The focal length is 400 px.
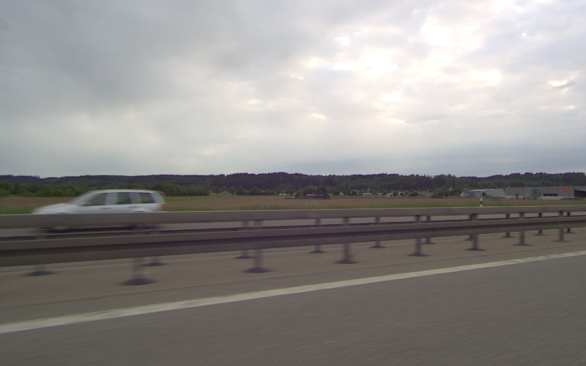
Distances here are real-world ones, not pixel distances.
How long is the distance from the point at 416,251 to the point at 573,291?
140 inches

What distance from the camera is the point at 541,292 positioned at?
18.2 feet

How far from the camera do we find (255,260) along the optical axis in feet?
28.1

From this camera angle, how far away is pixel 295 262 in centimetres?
803

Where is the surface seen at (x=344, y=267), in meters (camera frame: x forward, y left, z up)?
(7.22, -0.94, -1.46)

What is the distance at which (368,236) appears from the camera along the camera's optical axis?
8023 millimetres

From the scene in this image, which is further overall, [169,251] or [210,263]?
[210,263]

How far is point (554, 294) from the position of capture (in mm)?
5458

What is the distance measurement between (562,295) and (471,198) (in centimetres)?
3380

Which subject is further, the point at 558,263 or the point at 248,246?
the point at 558,263

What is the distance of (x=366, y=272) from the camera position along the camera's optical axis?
22.1 feet

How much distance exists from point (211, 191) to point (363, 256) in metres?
9.56

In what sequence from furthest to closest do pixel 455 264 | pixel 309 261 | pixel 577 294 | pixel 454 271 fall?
pixel 309 261
pixel 455 264
pixel 454 271
pixel 577 294

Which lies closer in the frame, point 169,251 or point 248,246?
point 169,251

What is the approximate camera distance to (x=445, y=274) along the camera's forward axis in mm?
6627

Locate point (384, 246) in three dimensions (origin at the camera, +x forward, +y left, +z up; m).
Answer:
(10.96, -2.50, -1.68)

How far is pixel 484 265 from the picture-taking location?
7382mm

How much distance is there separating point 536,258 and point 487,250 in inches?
46.3

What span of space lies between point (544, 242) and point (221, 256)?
8.74m

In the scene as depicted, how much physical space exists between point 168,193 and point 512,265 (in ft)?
40.8

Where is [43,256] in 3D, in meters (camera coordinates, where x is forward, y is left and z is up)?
(5.46, 3.29, -0.93)

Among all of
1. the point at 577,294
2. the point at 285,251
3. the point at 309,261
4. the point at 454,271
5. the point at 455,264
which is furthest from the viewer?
the point at 285,251

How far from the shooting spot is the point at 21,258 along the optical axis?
210 inches
